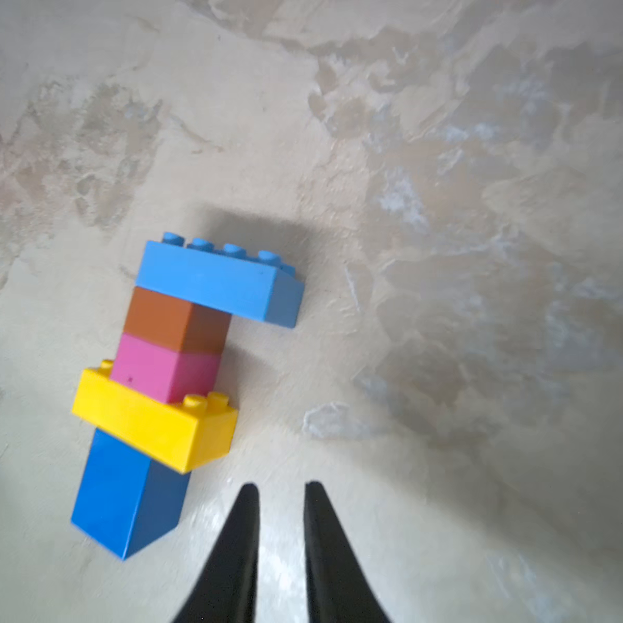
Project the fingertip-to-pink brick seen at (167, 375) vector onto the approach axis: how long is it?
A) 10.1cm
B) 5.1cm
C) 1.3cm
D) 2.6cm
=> B) 5.1cm
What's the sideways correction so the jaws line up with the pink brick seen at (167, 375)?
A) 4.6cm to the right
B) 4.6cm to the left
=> B) 4.6cm to the left
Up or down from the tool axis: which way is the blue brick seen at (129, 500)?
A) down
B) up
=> A) down
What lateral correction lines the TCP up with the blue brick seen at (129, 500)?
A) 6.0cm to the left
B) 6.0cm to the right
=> A) 6.0cm to the left
